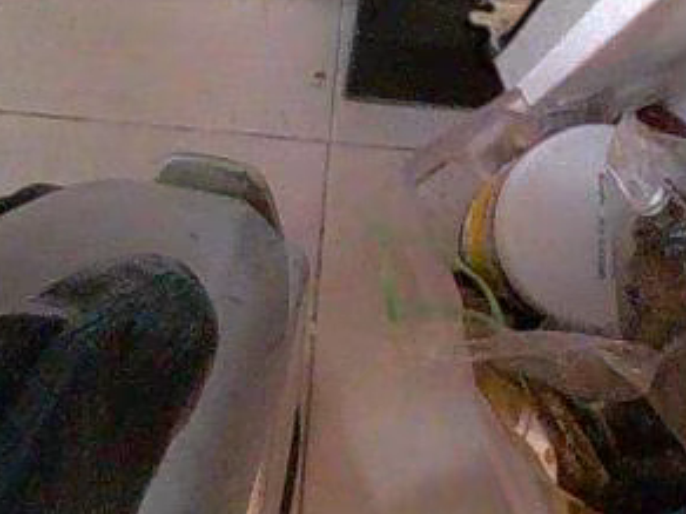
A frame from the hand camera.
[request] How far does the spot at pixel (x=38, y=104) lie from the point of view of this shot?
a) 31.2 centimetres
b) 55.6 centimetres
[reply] b
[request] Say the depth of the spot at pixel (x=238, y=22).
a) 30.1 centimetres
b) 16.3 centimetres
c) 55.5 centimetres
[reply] c
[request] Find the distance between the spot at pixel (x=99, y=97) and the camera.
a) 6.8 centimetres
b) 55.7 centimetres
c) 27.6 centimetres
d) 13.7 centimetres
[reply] b
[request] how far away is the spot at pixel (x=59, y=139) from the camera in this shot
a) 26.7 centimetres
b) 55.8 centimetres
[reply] b
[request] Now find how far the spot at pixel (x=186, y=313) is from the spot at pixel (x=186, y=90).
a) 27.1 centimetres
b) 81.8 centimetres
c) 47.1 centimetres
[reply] c
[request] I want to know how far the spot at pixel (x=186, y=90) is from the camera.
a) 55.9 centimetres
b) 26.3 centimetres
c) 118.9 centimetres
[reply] a
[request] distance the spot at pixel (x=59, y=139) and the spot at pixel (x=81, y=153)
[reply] 1.4 centimetres.
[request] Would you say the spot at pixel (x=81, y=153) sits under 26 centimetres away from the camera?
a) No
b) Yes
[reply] a
